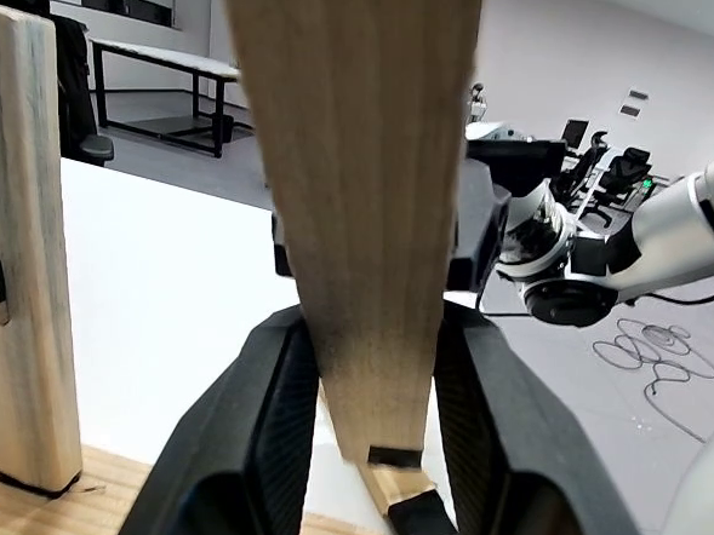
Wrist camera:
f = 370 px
camera range to the point at column 135, row 425 = 9.9 inches.
the point at column 287, row 494 distance from lens = 2.5 inches.
the point at column 98, row 459 camera depth = 8.0 inches.
the point at column 175, row 403-the point at column 301, row 356 closer to camera = The point at column 301, row 356.
lens-to-point at column 410, row 324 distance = 3.0 inches.
depth to the point at column 406, row 392 = 3.6 inches.
measured distance the point at column 98, row 459 to the point at column 287, row 494 = 8.0 inches.
